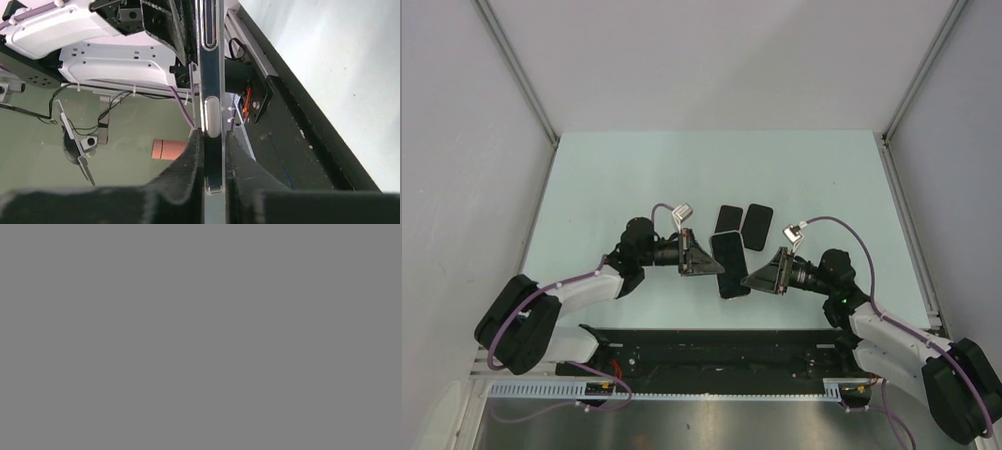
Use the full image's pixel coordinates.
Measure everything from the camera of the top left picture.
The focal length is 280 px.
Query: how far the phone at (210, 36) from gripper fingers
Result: ~6.3 cm
